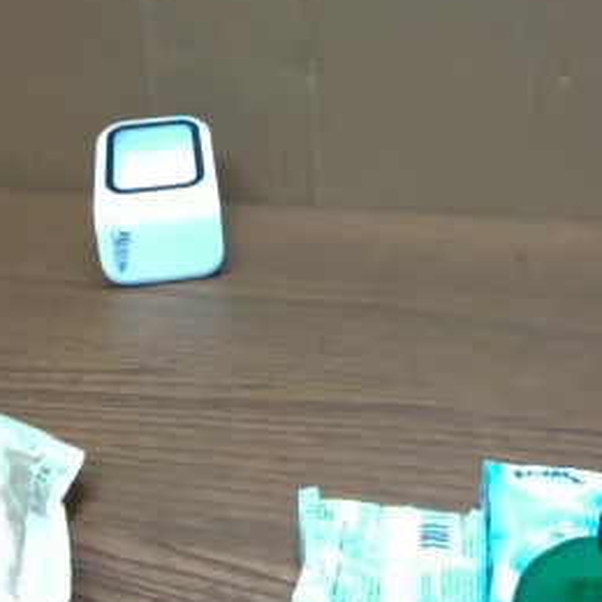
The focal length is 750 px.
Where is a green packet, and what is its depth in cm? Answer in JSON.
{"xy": [392, 582], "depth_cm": 27.3}
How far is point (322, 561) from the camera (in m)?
0.28
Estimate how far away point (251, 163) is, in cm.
66.4
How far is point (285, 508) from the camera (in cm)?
34.1
